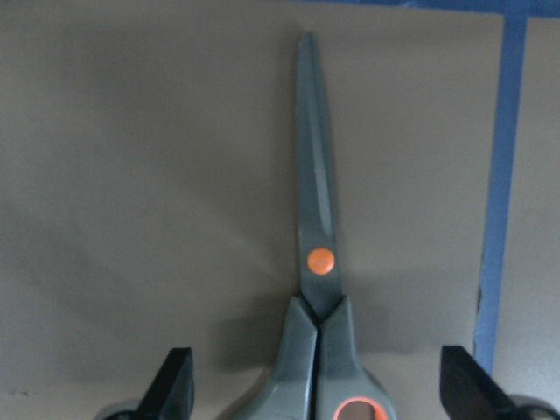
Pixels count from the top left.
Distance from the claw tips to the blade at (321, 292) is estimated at 3 centimetres.
